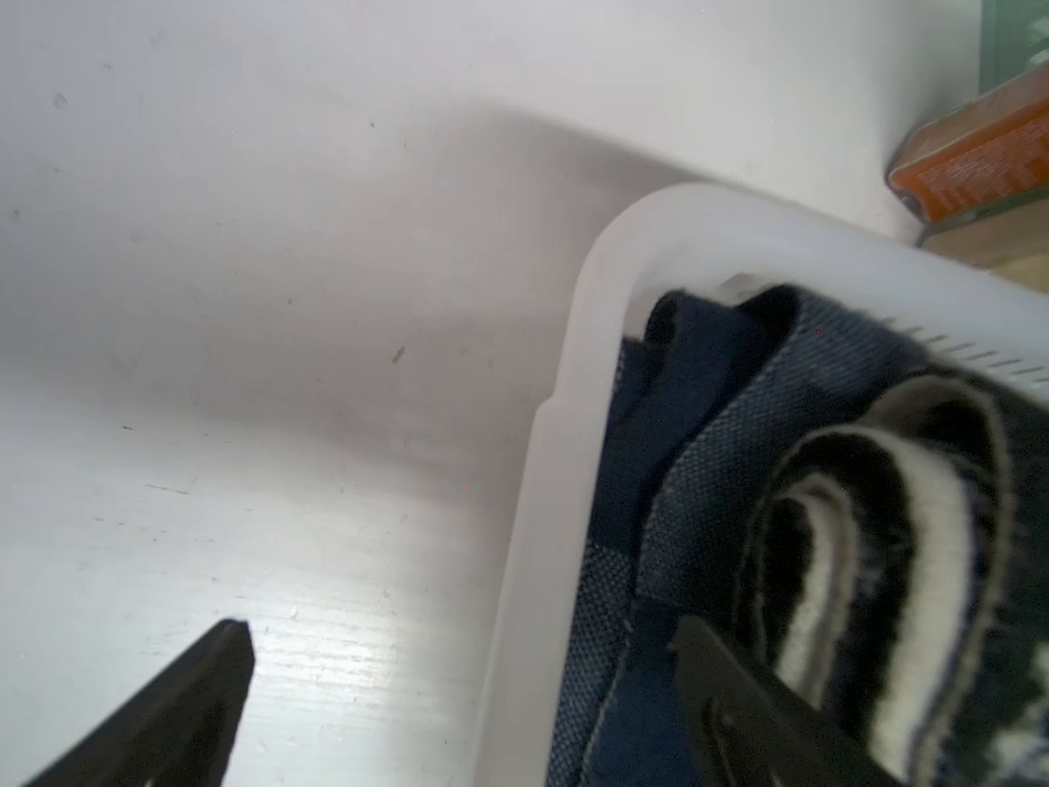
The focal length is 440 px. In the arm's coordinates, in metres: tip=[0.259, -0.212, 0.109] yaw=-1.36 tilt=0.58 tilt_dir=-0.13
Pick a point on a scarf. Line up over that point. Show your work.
Scarf: at (811, 545)
Where the gripper would land: (417, 526)
Offset right in the image ≈ 0.088 m
Offset up in the image ≈ 0.014 m (measured in the arm's xy plane; from this camera angle, the point appears below the landing spot)
Image right, in the arm's axes = (cos(yaw), sin(yaw)) = (cos(-1.36), sin(-1.36)) = (0.209, -0.978)
Image up, in the arm's axes = (-sin(yaw), cos(yaw)) = (0.978, 0.209)
Move = offset right × image right + offset up × image up = 0.088 × (0.209, -0.978) + 0.014 × (0.978, 0.209) = (0.032, -0.083) m
Target = tip + move = (0.259, -0.212) + (0.032, -0.083) = (0.291, -0.295) m
Distance to move = √(0.032² + (-0.083)²) = 0.089 m
Lined up to begin with (within 0.02 m)? 0.089 ≥ 0.02, so no
